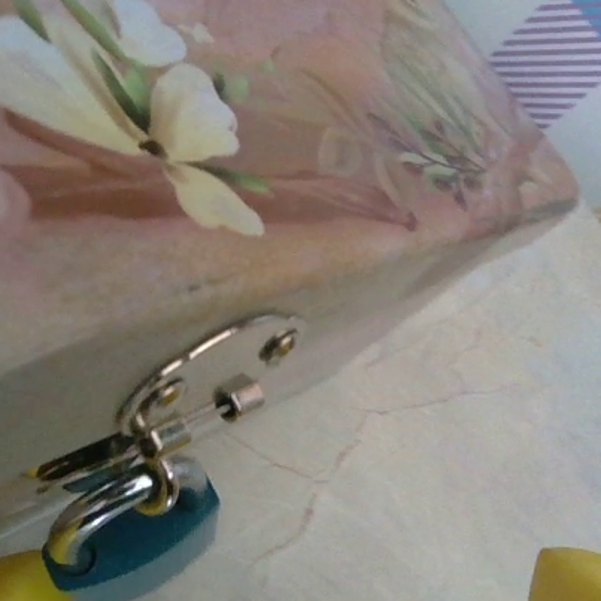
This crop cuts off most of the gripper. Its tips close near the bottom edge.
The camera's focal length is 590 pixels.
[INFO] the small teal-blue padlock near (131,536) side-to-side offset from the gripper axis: Left by 2.5 centimetres.
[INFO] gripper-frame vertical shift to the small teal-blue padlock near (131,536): Up by 1.1 centimetres.
